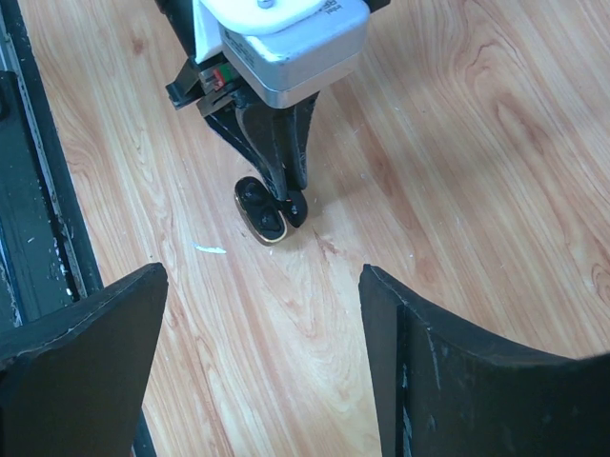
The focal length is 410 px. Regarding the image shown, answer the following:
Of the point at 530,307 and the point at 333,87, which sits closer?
the point at 530,307

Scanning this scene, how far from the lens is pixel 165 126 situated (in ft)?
1.19

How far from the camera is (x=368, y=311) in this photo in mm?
133

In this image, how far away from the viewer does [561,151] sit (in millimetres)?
286

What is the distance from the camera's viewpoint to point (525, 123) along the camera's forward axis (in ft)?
0.96

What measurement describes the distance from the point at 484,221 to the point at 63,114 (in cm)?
39.7

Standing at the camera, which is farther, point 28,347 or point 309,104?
point 309,104

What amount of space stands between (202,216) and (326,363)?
15.6 centimetres

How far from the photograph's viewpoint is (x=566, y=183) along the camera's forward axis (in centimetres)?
28.4

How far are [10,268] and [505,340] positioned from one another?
45.4cm

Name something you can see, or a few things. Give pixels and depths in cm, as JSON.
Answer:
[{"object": "case", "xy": [262, 214], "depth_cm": 29.4}, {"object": "small white fleck", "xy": [211, 249], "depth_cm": 34.0}]

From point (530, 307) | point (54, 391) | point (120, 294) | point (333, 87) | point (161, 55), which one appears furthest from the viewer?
point (161, 55)

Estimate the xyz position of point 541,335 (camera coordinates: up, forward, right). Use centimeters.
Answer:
(-7.0, 27.9, 15.5)

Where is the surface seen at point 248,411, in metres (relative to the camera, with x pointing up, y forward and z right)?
(-0.145, 0.321, -0.045)

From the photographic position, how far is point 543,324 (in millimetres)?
280

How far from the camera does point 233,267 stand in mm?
334

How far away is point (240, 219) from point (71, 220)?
182 millimetres

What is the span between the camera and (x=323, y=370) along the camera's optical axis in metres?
0.31
